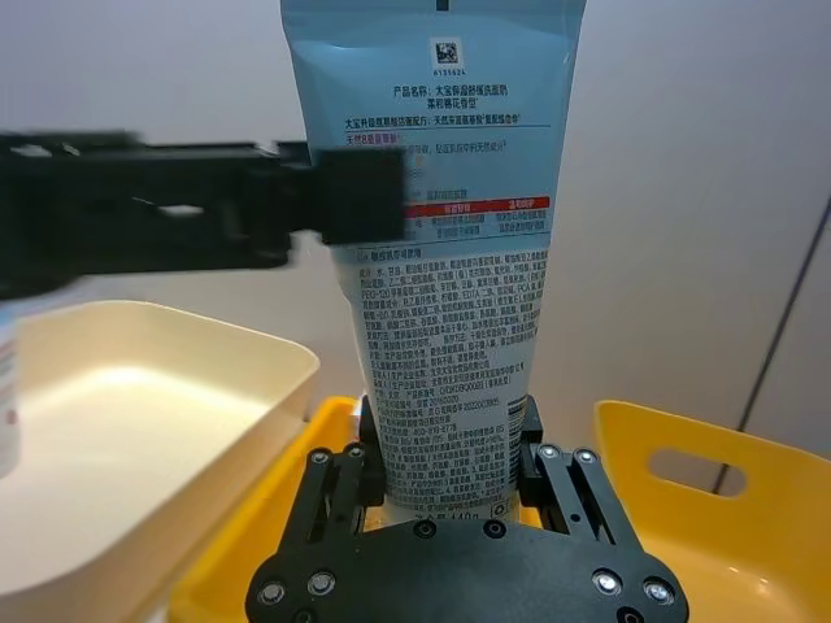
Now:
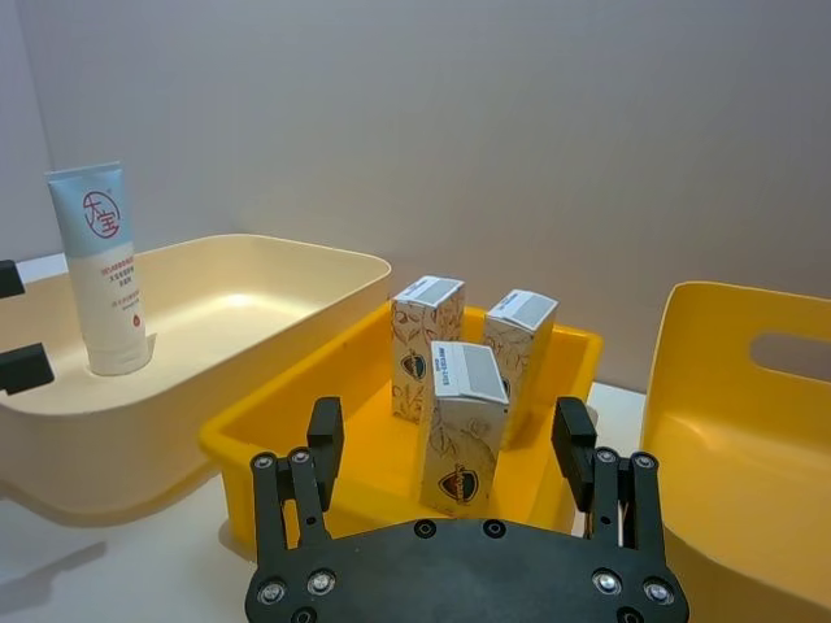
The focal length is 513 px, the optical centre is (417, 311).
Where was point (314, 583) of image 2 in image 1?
on the gripper
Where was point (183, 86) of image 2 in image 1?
[80, 128]
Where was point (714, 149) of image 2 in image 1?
[629, 289]
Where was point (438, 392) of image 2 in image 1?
hidden
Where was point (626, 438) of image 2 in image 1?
hidden
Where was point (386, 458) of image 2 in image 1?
hidden
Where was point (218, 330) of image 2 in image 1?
[103, 417]
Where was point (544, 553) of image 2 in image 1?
on the gripper
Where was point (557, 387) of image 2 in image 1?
hidden
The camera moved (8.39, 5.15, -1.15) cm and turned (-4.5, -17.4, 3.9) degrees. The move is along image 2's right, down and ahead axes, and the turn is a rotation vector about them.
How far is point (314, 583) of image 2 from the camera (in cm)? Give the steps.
Match in image 1: it moves with the camera, so can't triangulate
Depth ≈ 11.0 cm
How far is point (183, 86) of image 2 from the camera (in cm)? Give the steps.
Match in image 1: (80, 128)
Lens distortion: small
Corrected for the turn = (80, 128) rotated by (4.5, 17.4, -3.9) degrees = (254, 126)
Shift in x = 254 − 183 = 71 px
Pixels from centre = 254 − 417 = -163 px
Depth = (focal length × move right − pixels from centre × move ahead) ÷ shift = (513 × 8.39 − (-163) × (-1.15)) ÷ 71 = (4304.07 − 187.45) ÷ 71 = 4116.62 ÷ 71 = 58.0 cm
